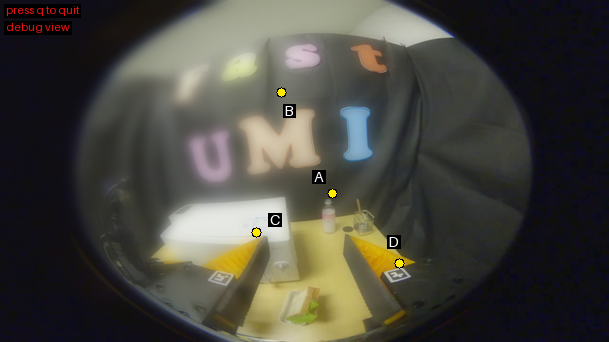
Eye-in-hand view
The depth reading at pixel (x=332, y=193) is 76.0 cm.
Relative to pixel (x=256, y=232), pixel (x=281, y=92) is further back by 24.7 cm.
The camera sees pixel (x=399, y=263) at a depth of 7.6 cm.
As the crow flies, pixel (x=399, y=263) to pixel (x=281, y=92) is 75.3 cm.
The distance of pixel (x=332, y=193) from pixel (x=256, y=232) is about 48.8 cm.
